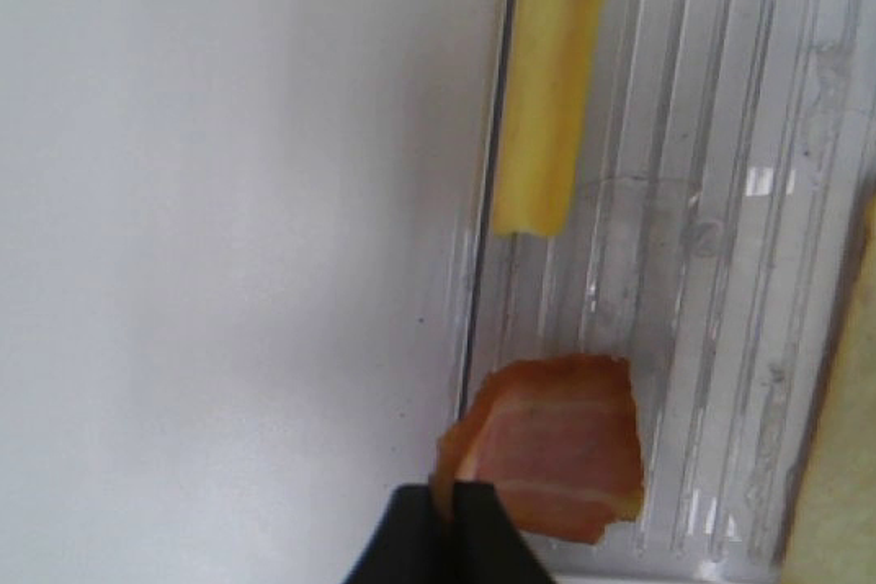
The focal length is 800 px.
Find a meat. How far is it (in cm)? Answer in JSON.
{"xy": [548, 431], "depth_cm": 20.4}
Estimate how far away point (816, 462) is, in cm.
21.0
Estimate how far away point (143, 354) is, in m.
0.196
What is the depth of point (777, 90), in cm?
20.2
